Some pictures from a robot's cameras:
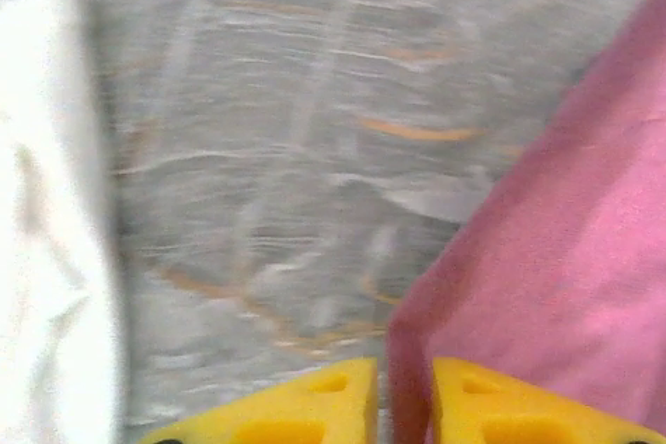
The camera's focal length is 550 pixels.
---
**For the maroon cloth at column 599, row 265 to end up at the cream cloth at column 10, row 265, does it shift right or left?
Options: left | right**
left

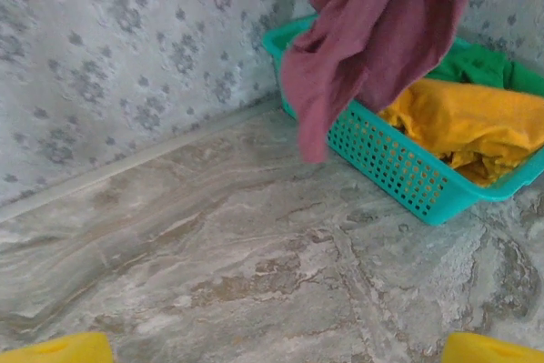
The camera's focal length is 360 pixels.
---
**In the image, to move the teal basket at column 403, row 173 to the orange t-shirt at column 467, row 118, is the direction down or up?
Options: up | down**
up

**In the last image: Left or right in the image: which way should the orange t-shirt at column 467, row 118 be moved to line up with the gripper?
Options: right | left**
left

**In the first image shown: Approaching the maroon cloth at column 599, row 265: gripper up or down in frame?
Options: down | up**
up

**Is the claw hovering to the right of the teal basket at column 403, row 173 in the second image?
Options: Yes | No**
No

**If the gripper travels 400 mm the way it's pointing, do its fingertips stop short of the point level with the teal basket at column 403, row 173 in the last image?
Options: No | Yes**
No

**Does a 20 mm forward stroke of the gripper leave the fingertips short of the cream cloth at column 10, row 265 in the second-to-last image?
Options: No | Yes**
Yes

